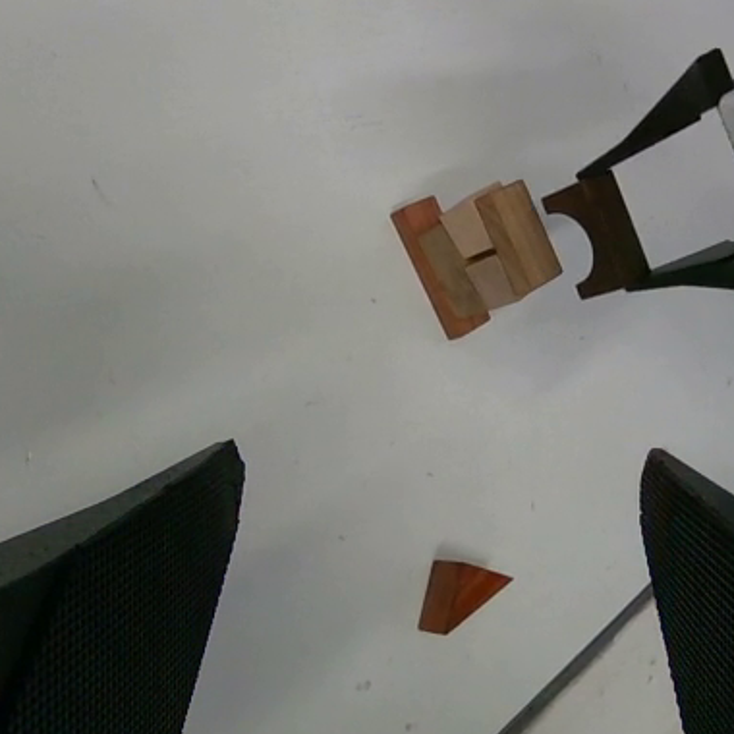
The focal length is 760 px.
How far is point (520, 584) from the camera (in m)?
0.50
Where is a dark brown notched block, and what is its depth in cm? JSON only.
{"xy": [593, 236], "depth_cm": 39.8}
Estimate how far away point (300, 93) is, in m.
0.45
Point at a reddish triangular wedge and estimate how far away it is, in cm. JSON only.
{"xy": [462, 592], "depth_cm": 44.0}
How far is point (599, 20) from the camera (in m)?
0.65
